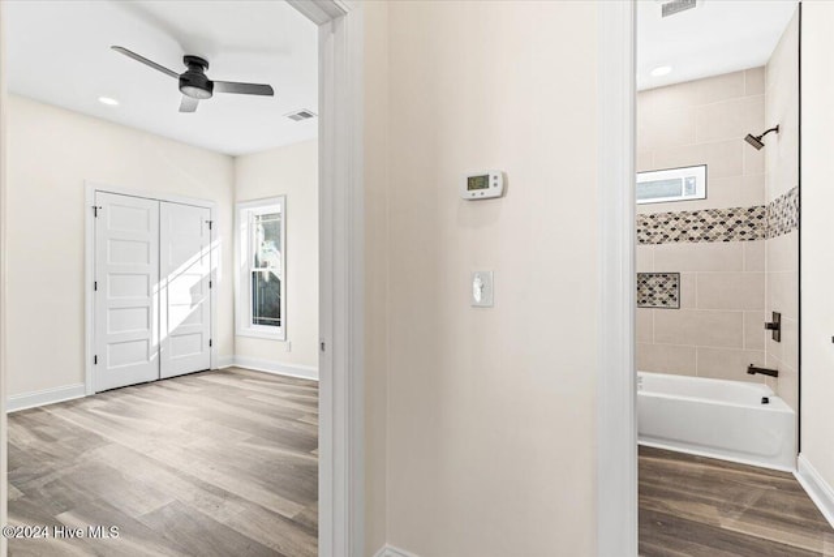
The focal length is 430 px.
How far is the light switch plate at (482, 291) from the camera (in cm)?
151.5
